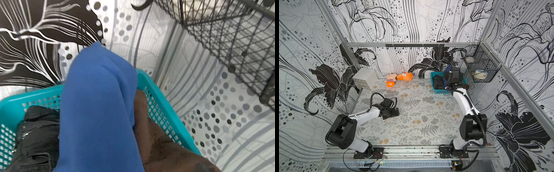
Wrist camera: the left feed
Q1. What is the distance between the camera and the long pants @ (98, 132)?
A1. 20.6 cm

Q2. I want to know how far the brown garment @ (165, 154) is from the camera.
A2. 31.2 cm

Q3. How far does the spot at pixel (4, 44) sit from the long pants @ (98, 132)?
A3. 26.4 cm

Q4. Depth check: which is nearer the camera, the spot at pixel (7, 39) or the spot at pixel (153, 31)?
A4. the spot at pixel (7, 39)

Q5. How far apart are the brown garment @ (165, 154) and the spot at pixel (170, 34) in real space, point to point?
A5. 26.9 cm

